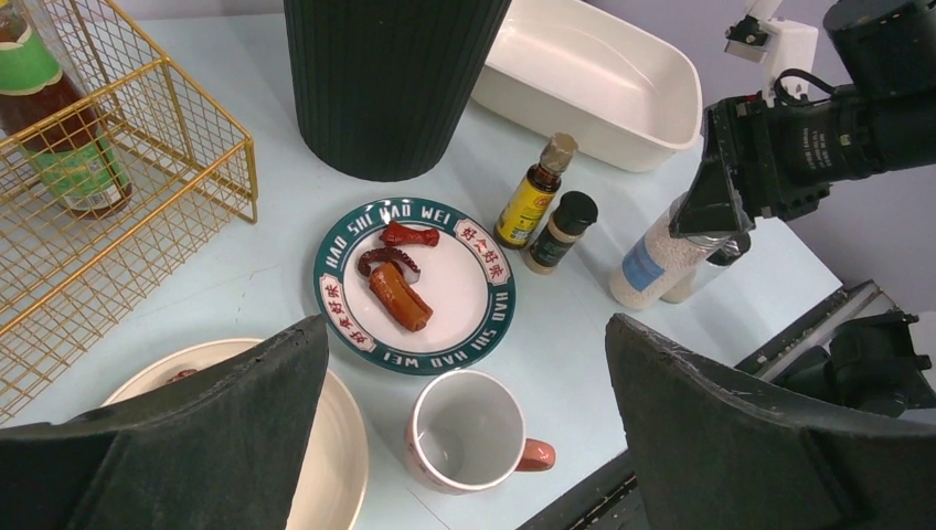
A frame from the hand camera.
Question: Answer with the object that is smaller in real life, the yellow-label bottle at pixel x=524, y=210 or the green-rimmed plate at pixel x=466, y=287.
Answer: yellow-label bottle

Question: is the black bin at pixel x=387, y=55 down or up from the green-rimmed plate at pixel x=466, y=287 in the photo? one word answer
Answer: up

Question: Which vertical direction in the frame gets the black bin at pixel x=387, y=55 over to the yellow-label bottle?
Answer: down

